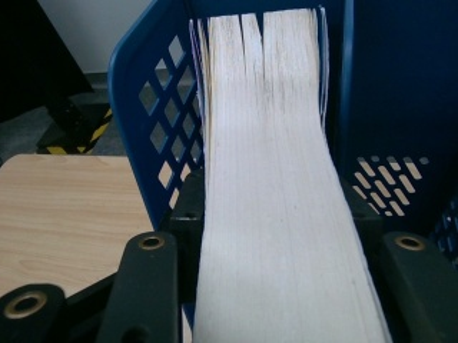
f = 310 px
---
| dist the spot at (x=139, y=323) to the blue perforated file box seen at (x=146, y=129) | 0.101 m |
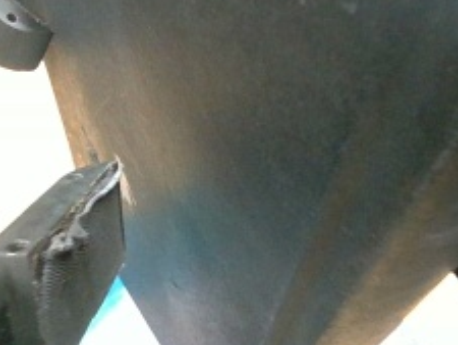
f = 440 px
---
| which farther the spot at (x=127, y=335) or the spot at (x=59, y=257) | the spot at (x=127, y=335) |
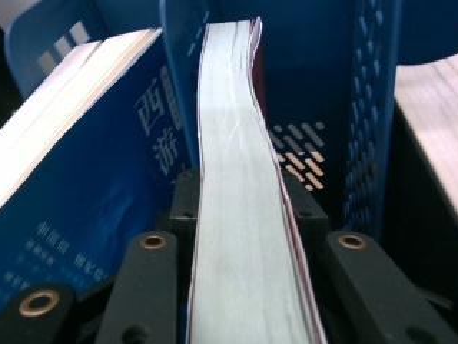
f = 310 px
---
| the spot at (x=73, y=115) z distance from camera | 0.125 m |
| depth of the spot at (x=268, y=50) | 0.211 m |
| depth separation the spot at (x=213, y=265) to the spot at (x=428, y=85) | 0.076 m |
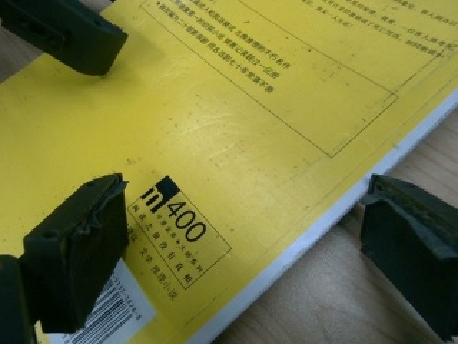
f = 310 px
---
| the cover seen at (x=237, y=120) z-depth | 0.104 m |
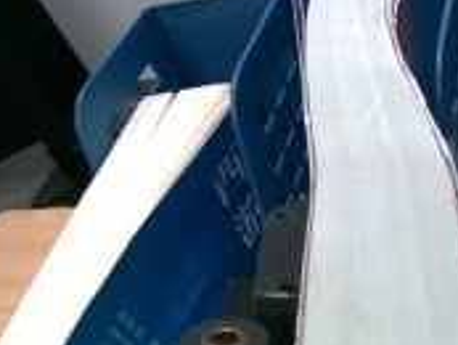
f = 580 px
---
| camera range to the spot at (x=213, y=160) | 0.273 m |
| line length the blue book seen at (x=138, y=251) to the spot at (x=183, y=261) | 0.030 m |
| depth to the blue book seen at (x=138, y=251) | 0.242 m |
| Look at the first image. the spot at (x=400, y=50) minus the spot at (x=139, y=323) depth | 0.111 m |
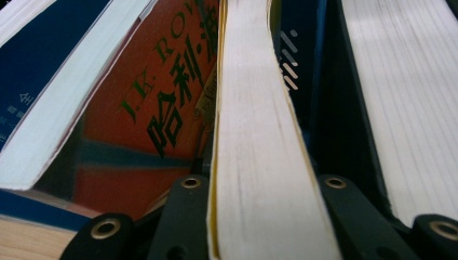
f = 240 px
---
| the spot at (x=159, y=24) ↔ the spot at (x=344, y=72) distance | 0.074 m |
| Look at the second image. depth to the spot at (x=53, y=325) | 0.066 m |
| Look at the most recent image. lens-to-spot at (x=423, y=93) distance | 0.074 m |
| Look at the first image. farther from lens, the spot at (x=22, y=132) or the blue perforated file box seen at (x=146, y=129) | the spot at (x=22, y=132) |
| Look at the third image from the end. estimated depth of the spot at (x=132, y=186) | 0.100 m |
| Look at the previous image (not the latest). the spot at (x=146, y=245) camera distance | 0.245 m |
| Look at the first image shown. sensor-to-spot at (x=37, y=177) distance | 0.503 m |
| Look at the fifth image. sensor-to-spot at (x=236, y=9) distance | 0.300 m |
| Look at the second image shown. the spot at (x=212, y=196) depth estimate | 0.084 m |
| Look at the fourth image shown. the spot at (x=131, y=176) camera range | 0.102 m |
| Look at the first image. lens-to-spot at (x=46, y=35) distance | 1.321 m |
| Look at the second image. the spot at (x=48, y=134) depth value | 0.346 m |
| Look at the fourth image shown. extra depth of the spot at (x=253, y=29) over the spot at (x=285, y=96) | 0.031 m |
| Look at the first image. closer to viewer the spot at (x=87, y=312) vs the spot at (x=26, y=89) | the spot at (x=87, y=312) |
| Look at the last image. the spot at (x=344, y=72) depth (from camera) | 0.095 m |
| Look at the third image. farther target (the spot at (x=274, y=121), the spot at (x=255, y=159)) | the spot at (x=274, y=121) |
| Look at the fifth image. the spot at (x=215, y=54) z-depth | 0.326 m |
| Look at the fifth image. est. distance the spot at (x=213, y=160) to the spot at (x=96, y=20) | 1.659 m |
